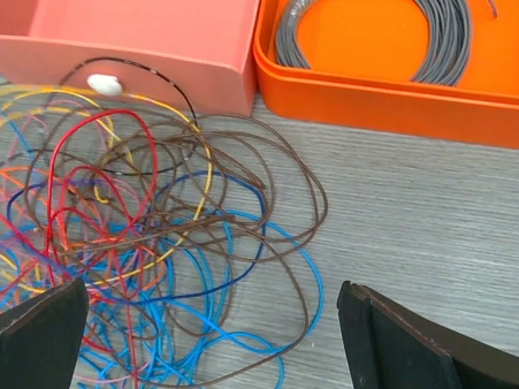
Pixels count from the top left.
Input: Measured horizontally, which side edge of the photo is a shorter distance from the pink bin located at (180, 20): left or right? Answer in JSON.
Output: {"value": "left"}
Input: Rotating the image by a full turn, which half holds the pink bin located at (180, 20), right or left? Answer in JSON.
Output: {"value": "left"}
